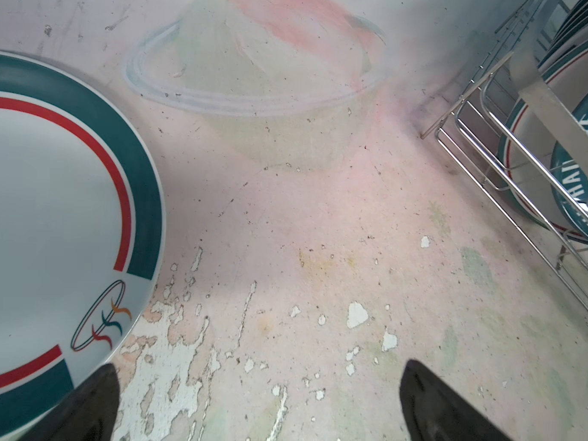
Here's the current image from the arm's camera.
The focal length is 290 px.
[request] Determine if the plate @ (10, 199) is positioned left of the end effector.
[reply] Yes
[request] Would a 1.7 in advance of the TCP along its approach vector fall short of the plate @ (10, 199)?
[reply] Yes
